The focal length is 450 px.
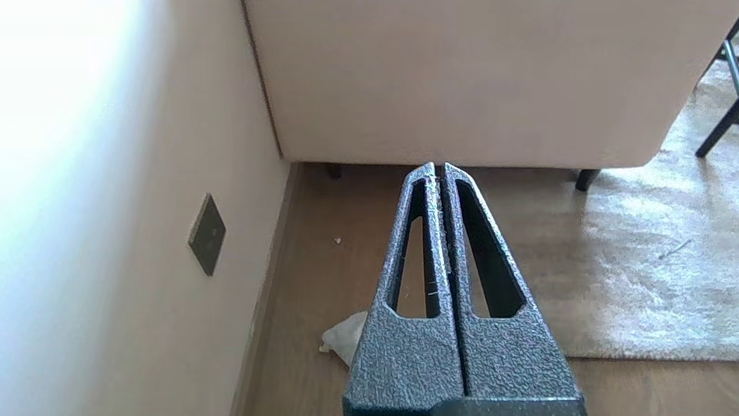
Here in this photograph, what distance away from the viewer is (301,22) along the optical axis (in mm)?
774

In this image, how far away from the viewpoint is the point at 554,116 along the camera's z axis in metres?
0.893

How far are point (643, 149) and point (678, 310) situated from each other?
1.157 feet

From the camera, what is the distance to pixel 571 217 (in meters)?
1.088

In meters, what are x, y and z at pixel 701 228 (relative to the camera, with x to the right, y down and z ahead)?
(0.814, 0.050, 1.052)

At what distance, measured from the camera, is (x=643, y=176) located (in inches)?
46.04

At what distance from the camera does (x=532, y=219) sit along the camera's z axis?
3.572 ft

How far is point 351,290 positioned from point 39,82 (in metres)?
0.733

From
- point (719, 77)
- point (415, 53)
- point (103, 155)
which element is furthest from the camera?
point (719, 77)

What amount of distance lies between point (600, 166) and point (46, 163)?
0.998 meters

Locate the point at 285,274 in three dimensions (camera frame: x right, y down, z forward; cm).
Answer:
(-18.6, 14.8, 102.0)

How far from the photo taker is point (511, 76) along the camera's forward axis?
2.715 feet

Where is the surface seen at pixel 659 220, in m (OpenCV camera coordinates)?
(0.719, 0.032, 1.072)

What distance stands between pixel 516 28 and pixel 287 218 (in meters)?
0.630

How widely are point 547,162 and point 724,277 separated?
47.8 cm

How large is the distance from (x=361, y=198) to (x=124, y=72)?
29.81 inches

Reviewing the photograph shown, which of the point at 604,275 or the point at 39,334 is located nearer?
the point at 39,334

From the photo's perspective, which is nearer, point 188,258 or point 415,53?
point 188,258

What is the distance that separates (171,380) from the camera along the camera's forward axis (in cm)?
55.4

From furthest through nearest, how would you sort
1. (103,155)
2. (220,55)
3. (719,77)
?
1. (719,77)
2. (220,55)
3. (103,155)

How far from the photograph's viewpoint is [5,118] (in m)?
0.311

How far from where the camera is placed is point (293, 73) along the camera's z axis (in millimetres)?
853
